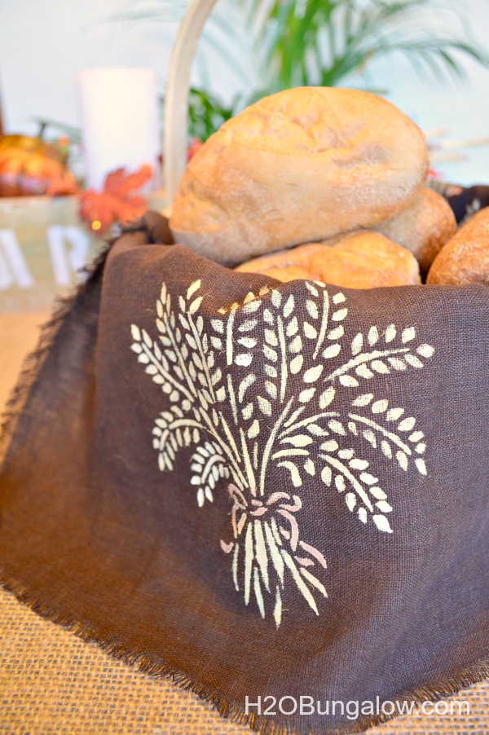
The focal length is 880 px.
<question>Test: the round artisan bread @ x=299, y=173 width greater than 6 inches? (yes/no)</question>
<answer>no</answer>
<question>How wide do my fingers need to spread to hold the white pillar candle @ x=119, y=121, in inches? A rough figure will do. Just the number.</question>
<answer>3</answer>
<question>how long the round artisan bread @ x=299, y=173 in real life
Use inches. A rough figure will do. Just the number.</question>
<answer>6</answer>
